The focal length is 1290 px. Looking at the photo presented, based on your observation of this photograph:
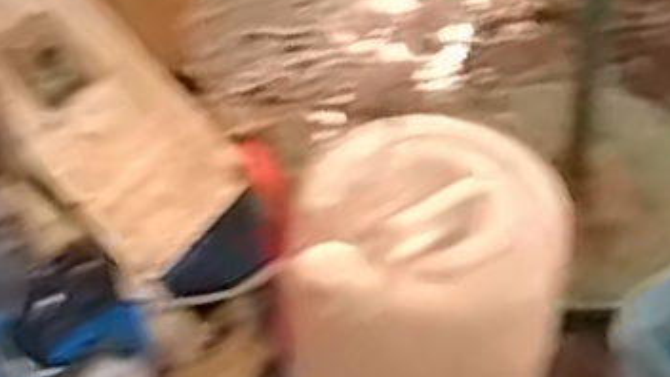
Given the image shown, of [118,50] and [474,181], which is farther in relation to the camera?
[474,181]

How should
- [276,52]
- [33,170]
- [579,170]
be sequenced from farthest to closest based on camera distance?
[276,52] > [579,170] > [33,170]

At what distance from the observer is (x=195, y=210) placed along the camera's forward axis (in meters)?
0.96

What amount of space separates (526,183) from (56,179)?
0.65 m

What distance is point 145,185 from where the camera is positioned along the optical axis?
944mm

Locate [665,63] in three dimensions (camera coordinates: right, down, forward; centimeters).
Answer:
(52.6, -19.9, 203.7)

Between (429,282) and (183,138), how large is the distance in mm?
497

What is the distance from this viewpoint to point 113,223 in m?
0.92

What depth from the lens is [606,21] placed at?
80.28 inches

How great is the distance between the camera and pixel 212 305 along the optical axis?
98.1 cm

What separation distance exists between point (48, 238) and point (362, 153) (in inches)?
21.81

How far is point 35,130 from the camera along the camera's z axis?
902mm

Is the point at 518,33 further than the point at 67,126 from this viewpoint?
Yes

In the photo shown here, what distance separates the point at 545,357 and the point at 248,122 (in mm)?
441

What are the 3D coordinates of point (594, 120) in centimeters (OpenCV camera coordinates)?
(36.7, -9.5, 180.8)

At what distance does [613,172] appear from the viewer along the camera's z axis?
1759 mm

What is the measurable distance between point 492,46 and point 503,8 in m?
0.09

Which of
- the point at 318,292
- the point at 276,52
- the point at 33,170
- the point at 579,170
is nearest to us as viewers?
the point at 33,170

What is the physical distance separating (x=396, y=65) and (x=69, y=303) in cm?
148.3

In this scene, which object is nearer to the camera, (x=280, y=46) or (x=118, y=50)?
(x=118, y=50)

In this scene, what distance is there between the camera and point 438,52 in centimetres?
197.2

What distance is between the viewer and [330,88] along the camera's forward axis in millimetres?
1982

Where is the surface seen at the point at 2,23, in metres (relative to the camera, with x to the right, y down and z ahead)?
(-0.232, -0.115, 0.907)
